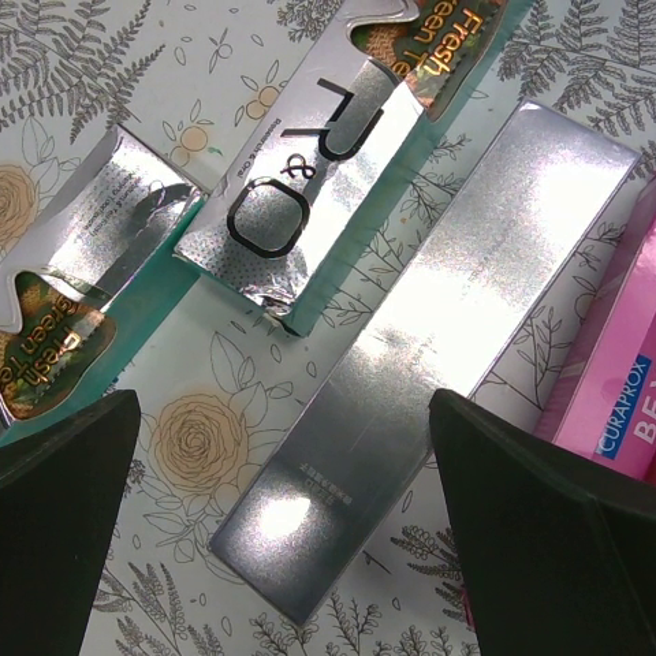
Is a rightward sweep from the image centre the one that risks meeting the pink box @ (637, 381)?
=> Yes.
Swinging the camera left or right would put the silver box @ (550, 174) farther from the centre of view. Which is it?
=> Left.
